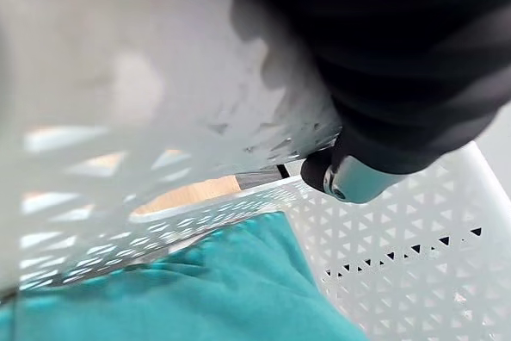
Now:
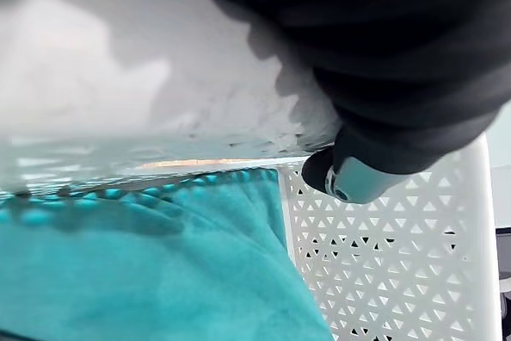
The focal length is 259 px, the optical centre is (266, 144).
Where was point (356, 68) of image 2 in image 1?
on the gripper
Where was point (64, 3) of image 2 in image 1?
out of view
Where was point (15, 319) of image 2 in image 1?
out of view
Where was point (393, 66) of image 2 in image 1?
on the gripper
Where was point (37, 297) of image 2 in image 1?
out of view
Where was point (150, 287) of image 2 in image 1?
out of view
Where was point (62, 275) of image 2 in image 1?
out of view
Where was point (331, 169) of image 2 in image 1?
on the gripper
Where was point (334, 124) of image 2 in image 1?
on the gripper
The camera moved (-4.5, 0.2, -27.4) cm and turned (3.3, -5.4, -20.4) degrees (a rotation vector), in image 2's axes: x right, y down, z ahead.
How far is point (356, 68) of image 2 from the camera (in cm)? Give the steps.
In image 1: it moves with the camera, so can't triangulate
Depth by eye ~ 5.3 cm
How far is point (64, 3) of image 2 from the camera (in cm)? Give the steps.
In image 1: out of view, so can't triangulate
Depth by eye ~ 3.9 cm
